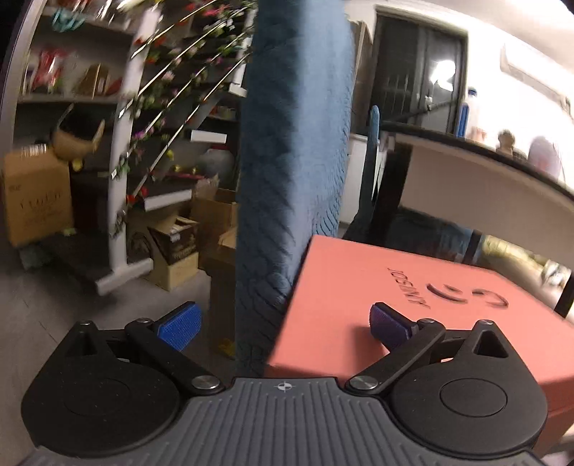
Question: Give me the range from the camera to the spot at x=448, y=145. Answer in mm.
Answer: About 458 mm

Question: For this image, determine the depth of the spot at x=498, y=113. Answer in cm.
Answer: About 160.0 cm

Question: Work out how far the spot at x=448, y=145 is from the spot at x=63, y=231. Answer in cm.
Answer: About 127.6 cm

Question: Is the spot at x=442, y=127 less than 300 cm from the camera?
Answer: Yes

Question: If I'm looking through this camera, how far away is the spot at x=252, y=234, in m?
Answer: About 0.180 m

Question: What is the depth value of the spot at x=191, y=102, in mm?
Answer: About 797 mm

